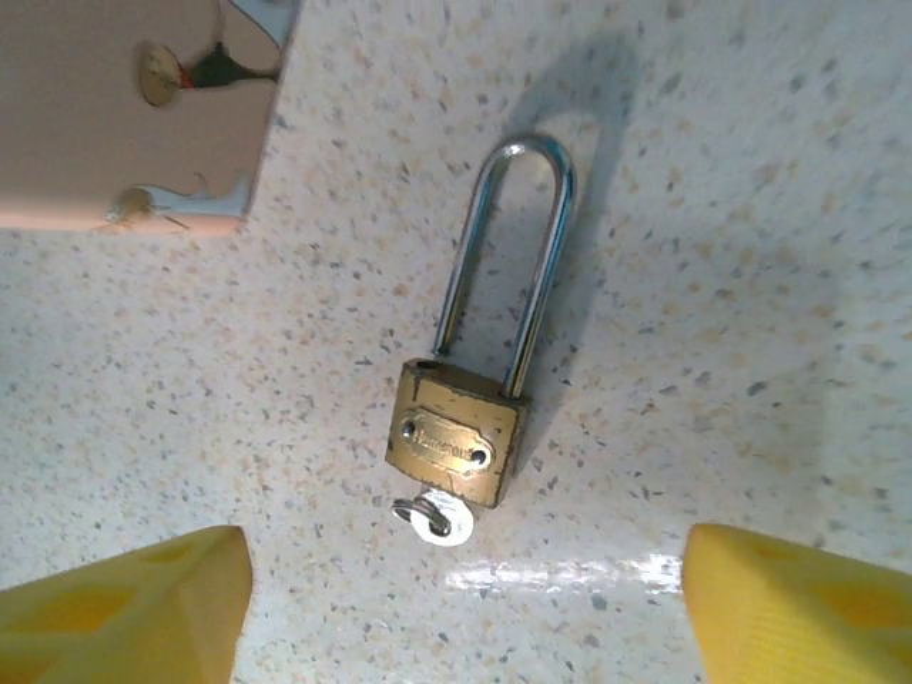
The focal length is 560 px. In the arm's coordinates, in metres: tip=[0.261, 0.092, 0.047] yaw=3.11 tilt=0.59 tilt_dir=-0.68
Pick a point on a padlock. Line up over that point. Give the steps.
Padlock: pixel (456, 443)
Spot straight below the gripper: (546, 480)
Offset right in the picture ≈ -0.015 m
Offset up in the picture ≈ 0.010 m
Picture right, in the arm's axes = (cos(yaw), sin(yaw)) = (cos(3.11), sin(3.11)) = (-1.000, 0.032)
Picture up, in the arm's axes = (-sin(yaw), cos(yaw)) = (-0.032, -1.000)
Move = offset right × picture right + offset up × picture up = -0.015 × (-1.000, 0.032) + 0.010 × (-0.032, -1.000) = (0.015, -0.010) m
New position = tip + move = (0.261, 0.092) + (0.015, -0.010) = (0.276, 0.082) m
Distance to move = √(0.015² + (-0.010)²) = 0.018 m
Lined up to begin with (within 0.02 m)? 0.018 < 0.02, so yes
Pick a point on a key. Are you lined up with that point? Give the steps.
Key: pixel (432, 517)
Spot straight below the gripper: (546, 480)
Offset right in the picture ≈ -0.025 m
Offset up in the picture ≈ -0.011 m
Picture right, in the arm's axes = (cos(yaw), sin(yaw)) = (cos(3.11), sin(3.11)) = (-1.000, 0.032)
Picture up, in the arm's axes = (-sin(yaw), cos(yaw)) = (-0.032, -1.000)
Move = offset right × picture right + offset up × picture up = -0.025 × (-1.000, 0.032) + (-0.011) × (-0.032, -1.000) = (0.025, 0.010) m
New position = tip + move = (0.261, 0.092) + (0.025, 0.010) = (0.286, 0.102) m
Distance to move = √(0.025² + 0.010²) = 0.027 m
Lined up (within 0.02 m)? 0.027 ≥ 0.02, so no
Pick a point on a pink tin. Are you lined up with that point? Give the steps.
Pink tin: pixel (127, 100)
Spot straight below the gripper: (546, 480)
Offset right in the picture ≈ -0.078 m
Offset up in the picture ≈ 0.084 m
Picture right, in the arm's axes = (cos(yaw), sin(yaw)) = (cos(3.11), sin(3.11)) = (-1.000, 0.032)
Picture up, in the arm's axes = (-sin(yaw), cos(yaw)) = (-0.032, -1.000)
Move = offset right × picture right + offset up × picture up = -0.078 × (-1.000, 0.032) + 0.084 × (-0.032, -1.000) = (0.075, -0.086) m
New position = tip + move = (0.261, 0.092) + (0.075, -0.086) = (0.336, 0.006) m
Distance to move = √(0.075² + (-0.086)²) = 0.114 m
Lined up (within 0.02 m)? 0.114 ≥ 0.02, so no
